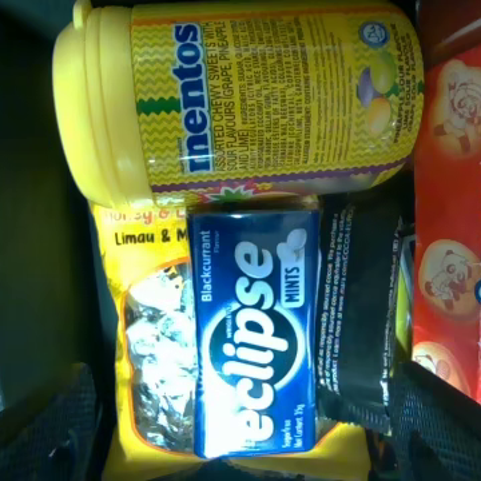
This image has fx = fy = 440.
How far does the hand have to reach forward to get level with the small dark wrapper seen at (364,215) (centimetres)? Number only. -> 5.0
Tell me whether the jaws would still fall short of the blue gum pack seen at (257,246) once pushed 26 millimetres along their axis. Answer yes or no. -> yes
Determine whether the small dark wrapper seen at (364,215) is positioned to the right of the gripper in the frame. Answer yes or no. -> yes
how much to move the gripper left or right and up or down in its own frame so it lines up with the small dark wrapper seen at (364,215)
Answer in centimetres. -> 3.8 to the right; 2.3 up
